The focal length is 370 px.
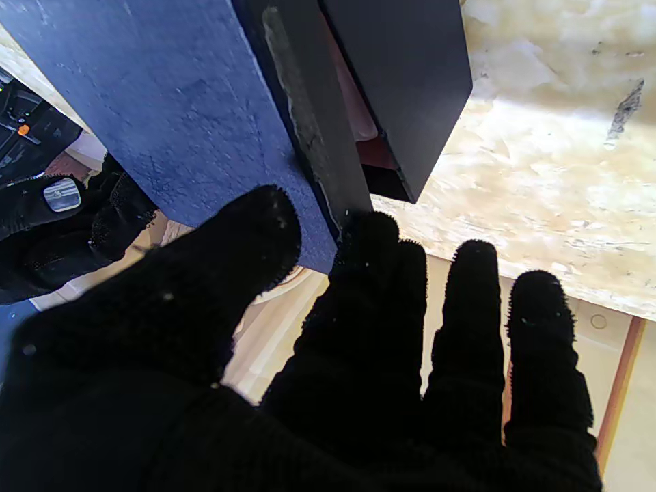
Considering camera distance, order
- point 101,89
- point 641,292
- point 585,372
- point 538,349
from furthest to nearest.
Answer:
point 585,372
point 641,292
point 101,89
point 538,349

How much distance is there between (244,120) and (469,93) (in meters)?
0.136

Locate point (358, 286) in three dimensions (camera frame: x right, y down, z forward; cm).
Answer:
(1.1, 1.4, 12.8)

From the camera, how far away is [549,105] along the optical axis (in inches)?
7.04

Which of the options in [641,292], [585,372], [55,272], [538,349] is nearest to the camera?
[538,349]

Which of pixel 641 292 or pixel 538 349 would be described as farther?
pixel 641 292

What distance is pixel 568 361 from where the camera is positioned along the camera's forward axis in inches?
4.44

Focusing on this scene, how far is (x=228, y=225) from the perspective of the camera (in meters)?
0.089

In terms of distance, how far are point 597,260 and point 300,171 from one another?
26.1cm

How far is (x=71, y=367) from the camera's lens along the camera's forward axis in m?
0.057

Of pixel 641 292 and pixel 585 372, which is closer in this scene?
pixel 641 292

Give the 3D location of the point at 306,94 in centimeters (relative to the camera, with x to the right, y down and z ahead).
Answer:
(-0.6, -4.1, 10.4)

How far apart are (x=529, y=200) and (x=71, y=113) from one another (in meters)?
0.790

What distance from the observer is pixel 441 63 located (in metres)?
0.163

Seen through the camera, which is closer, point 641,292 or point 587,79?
point 587,79

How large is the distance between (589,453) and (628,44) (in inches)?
5.87

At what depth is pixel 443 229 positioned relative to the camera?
35.4cm

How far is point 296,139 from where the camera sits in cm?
10.8

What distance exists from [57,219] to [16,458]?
0.608 ft

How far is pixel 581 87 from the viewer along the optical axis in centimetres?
16.2

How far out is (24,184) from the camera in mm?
198

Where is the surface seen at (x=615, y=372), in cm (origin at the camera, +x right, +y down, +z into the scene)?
(26.6, 11.6, 32.2)

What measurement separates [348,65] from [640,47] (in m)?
0.118
